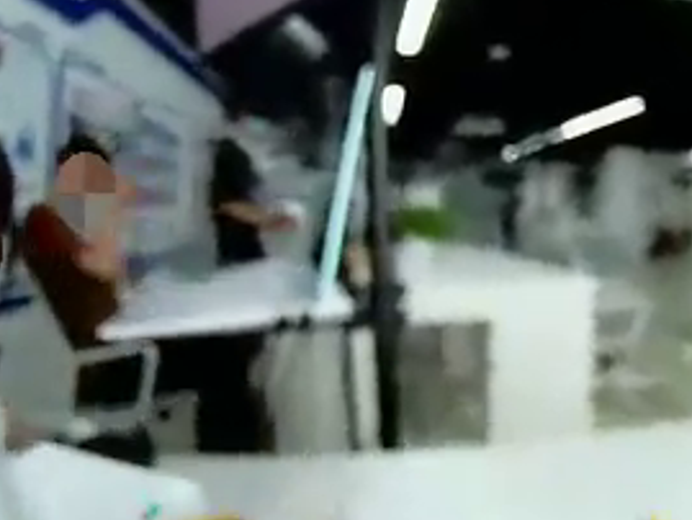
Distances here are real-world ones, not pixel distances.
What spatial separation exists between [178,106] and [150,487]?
455.9 centimetres

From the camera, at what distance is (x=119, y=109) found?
318.4 centimetres

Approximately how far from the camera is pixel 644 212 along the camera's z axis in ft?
15.04

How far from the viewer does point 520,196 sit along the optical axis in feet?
16.15

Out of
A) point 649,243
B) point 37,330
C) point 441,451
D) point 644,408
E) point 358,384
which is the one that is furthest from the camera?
point 649,243

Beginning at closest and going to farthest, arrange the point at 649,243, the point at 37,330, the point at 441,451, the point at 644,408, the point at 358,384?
the point at 441,451
the point at 358,384
the point at 37,330
the point at 644,408
the point at 649,243

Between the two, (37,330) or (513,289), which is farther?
(37,330)

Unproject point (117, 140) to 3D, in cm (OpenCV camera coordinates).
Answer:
(-143.9, -74.4, 313.8)

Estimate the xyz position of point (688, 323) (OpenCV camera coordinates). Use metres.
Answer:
(3.071, 0.552, 4.216)

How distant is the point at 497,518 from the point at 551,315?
157.1 cm

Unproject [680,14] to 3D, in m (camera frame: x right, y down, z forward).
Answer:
(2.557, -2.021, 3.422)

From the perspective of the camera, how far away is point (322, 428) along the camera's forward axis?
187.4cm

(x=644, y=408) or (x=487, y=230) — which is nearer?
(x=644, y=408)

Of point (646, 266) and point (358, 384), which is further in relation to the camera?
point (646, 266)

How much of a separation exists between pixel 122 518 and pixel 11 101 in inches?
99.93

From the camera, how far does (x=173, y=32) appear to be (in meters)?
4.05

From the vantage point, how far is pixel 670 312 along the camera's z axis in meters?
4.40

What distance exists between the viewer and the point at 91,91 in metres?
2.79

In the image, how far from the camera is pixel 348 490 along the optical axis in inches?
18.18

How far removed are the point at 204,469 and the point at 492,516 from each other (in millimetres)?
285

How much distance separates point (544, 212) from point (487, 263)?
2.58 meters

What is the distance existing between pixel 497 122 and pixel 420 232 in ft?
7.18

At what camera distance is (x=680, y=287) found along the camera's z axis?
4.34 metres
